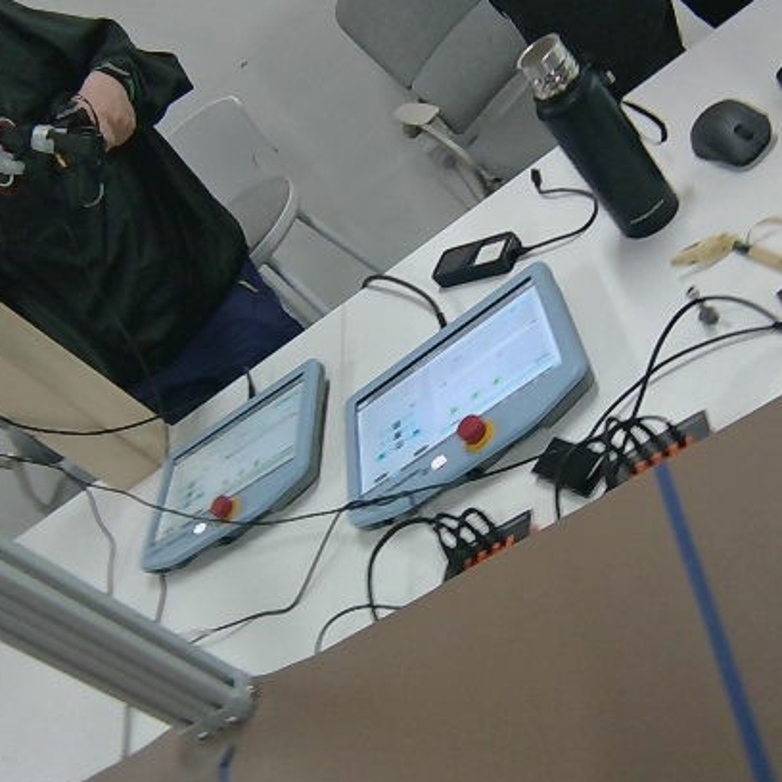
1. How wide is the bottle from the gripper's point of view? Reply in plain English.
My estimate is 6.6 centimetres.
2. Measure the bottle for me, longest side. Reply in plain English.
It comes to about 23.1 centimetres.
